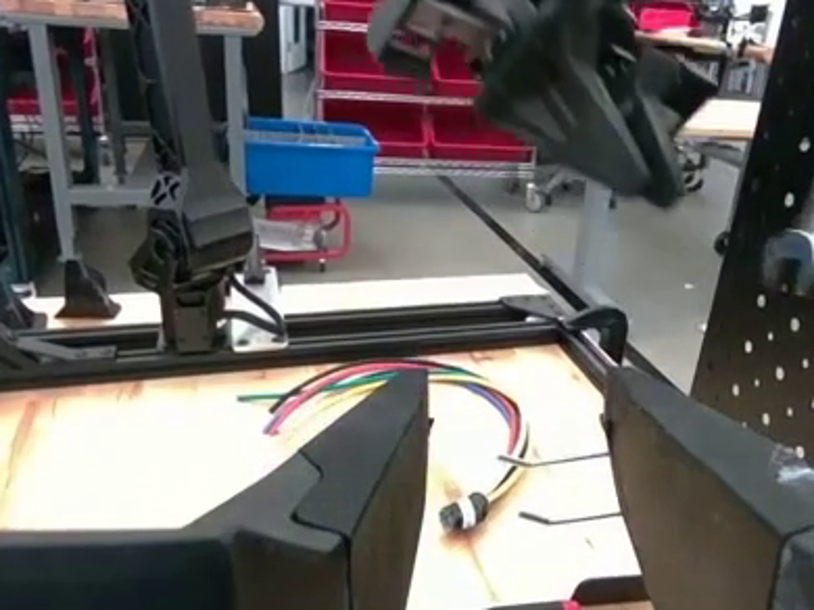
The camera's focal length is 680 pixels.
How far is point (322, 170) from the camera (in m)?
2.565
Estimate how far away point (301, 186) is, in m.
2.572
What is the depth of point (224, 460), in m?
0.509
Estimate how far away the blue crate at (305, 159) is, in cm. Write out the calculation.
Physical size ≈ 47.8 cm
Edges: (245, 158), (374, 158)
Size in the image = 374 − 245 = 129 px
Depth = focal length × physical size / size in the image = 680 × 47.8 / 129 = 252.0 cm
